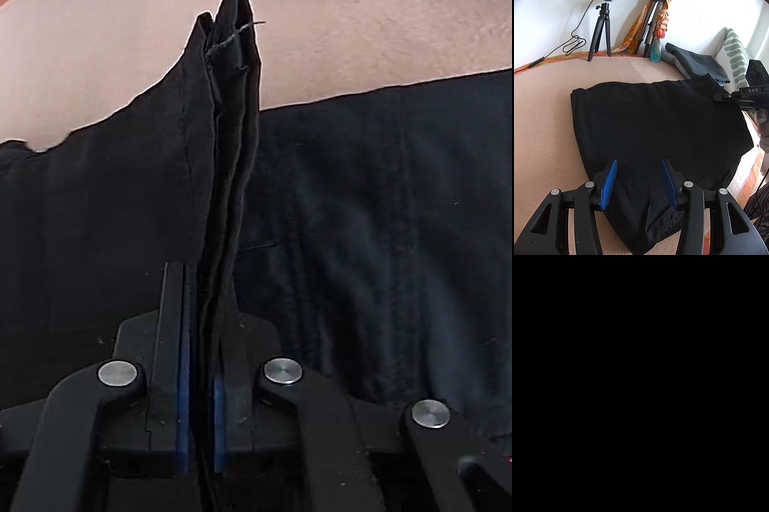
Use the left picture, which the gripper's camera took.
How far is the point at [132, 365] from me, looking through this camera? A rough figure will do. about 3 in
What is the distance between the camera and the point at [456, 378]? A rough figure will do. about 6 in
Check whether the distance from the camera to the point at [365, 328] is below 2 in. no
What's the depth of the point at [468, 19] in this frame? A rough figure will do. about 6 in
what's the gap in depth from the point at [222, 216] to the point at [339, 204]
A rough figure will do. about 2 in
